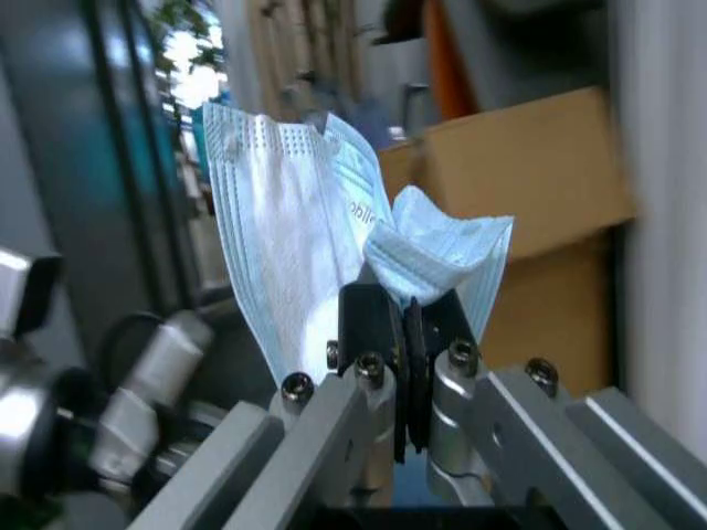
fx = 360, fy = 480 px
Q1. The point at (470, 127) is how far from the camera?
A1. The point at (470, 127) sits about 21.0 in away.

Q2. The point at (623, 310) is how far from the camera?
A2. The point at (623, 310) sits about 25.0 in away.

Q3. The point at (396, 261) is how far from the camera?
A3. The point at (396, 261) sits about 4.7 in away.

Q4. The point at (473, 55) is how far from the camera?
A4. The point at (473, 55) sits about 33.3 in away.

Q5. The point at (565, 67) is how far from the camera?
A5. The point at (565, 67) sits about 34.7 in away.

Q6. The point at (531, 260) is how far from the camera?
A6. The point at (531, 260) sits about 23.2 in away.

